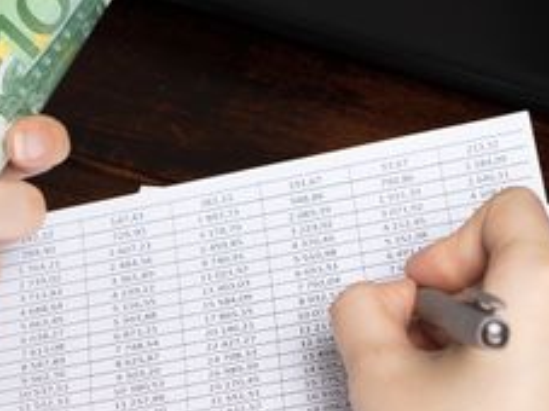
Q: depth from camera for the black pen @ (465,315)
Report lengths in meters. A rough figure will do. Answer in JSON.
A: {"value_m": 0.84}
